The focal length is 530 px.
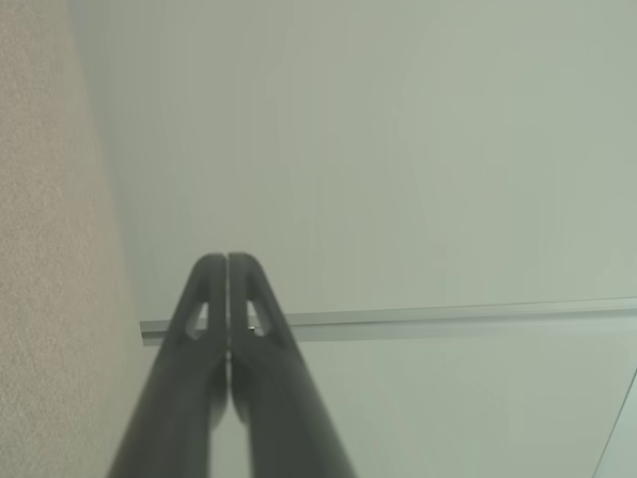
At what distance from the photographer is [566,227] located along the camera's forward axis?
667mm

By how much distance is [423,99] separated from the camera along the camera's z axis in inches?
22.45

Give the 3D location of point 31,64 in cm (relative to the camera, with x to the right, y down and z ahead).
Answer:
(-16.5, -10.0, 27.6)

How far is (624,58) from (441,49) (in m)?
0.184

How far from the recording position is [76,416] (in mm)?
345

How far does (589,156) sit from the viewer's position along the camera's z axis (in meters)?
0.621

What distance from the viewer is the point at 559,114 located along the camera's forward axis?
1.938 ft

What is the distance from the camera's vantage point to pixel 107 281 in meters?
0.433

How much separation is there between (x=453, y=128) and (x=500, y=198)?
0.104 metres

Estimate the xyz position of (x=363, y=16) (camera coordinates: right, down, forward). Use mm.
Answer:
(44, -222, 525)

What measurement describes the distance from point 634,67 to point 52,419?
0.617 m

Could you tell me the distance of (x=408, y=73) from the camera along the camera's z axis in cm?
55.5

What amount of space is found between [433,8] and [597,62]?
0.179 metres

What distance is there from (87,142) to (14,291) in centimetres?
15.5

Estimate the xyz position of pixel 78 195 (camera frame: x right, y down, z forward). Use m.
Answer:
(-0.173, -0.030, 0.358)

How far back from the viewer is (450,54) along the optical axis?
547 mm

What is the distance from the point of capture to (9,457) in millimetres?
250
